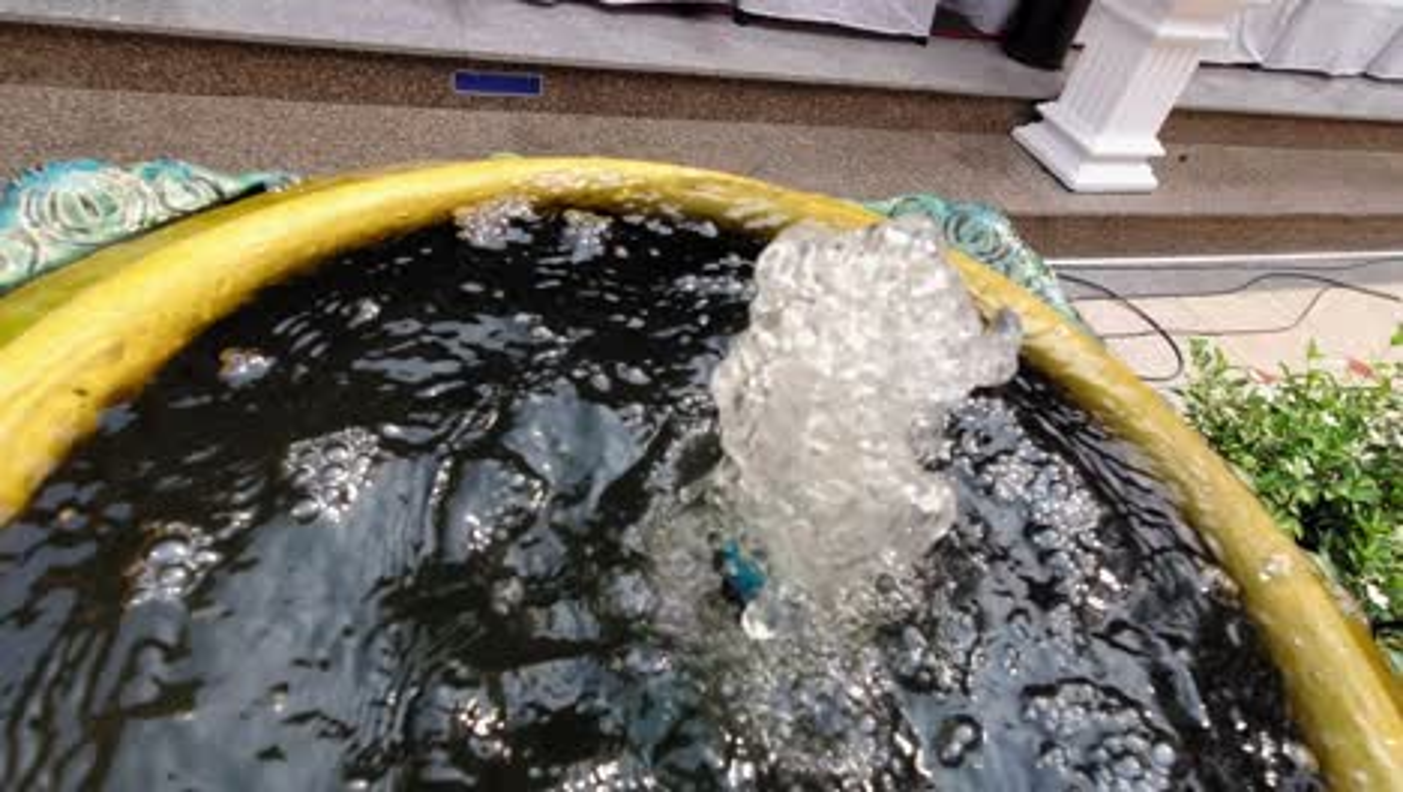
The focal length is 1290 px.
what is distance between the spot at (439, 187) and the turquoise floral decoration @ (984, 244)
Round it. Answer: Approximately 18 in.
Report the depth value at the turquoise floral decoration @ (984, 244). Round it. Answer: It's roughly 43 in from the lens.
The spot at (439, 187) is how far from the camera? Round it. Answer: 36 in.
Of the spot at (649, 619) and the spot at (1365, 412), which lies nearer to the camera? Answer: The spot at (649, 619) is closer to the camera.
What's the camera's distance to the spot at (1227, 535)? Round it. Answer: 32 in.
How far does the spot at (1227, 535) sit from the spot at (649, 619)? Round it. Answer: 15 in
